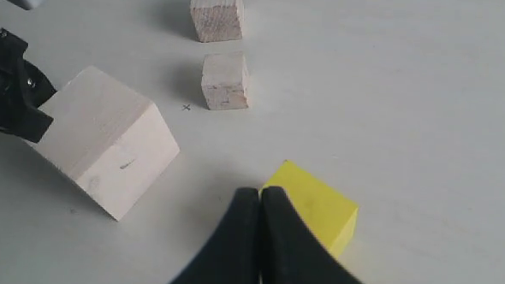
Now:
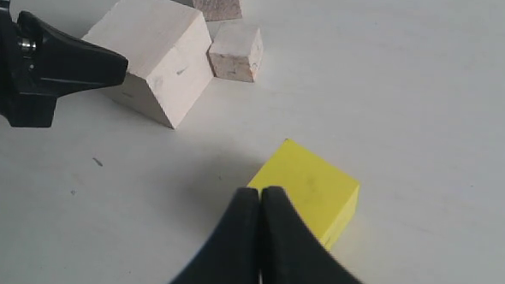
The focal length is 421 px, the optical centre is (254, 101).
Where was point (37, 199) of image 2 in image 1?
[36, 219]
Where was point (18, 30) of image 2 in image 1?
moved
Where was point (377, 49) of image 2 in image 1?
[375, 71]
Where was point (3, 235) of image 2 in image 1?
[1, 255]
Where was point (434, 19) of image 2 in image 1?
[431, 42]
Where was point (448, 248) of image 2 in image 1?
[447, 271]
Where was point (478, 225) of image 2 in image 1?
[476, 248]
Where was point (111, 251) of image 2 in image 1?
[109, 273]
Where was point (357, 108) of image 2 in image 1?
[356, 129]
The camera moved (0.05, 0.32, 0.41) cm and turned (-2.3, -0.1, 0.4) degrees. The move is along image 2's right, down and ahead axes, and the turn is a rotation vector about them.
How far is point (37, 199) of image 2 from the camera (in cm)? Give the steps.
Match in image 1: (36, 219)
Lens distortion: small
Without the rotation = (36, 219) rotated by (2.3, 0.1, -0.4) degrees = (40, 202)
Parallax in x = 40 - 37 = 3 px, too small to triangulate
Estimated depth ~ 37.4 cm
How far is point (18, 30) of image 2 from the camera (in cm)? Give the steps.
Match in image 1: it moved, so can't triangulate
Estimated depth ~ 25.6 cm
